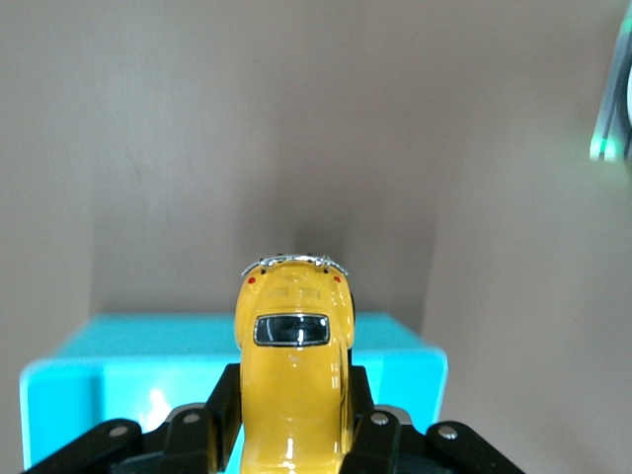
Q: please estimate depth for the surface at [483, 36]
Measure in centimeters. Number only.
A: 38.0
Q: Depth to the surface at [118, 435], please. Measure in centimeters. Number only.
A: 10.5
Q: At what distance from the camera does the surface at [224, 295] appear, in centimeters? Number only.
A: 37.3
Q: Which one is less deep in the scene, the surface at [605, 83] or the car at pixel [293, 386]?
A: car at pixel [293, 386]
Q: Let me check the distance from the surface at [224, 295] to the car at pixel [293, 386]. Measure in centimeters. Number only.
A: 25.8
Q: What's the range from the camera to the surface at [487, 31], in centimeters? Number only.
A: 38.0
